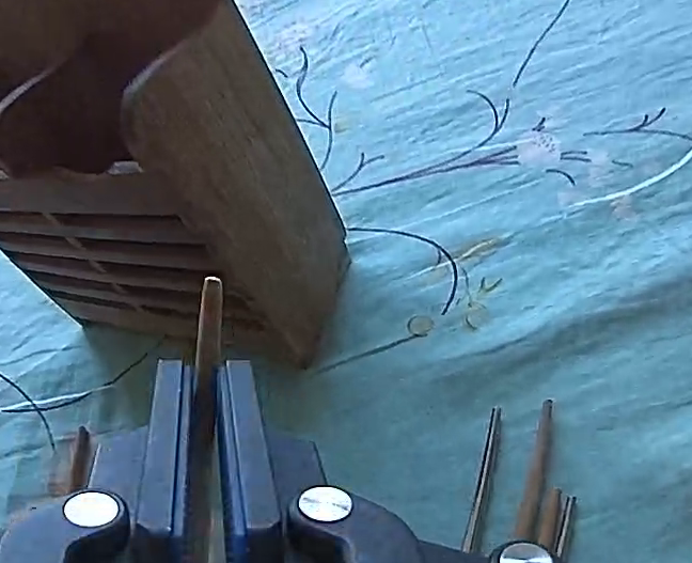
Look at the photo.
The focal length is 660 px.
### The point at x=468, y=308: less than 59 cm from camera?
yes

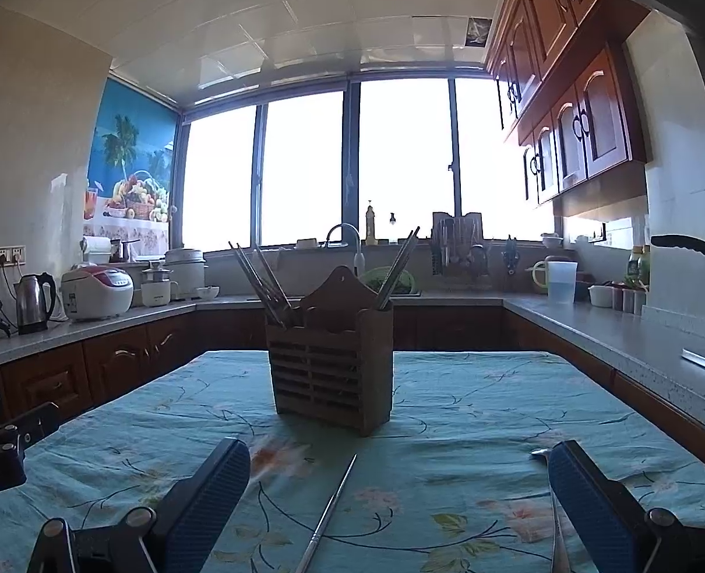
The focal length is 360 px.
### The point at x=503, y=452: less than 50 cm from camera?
yes

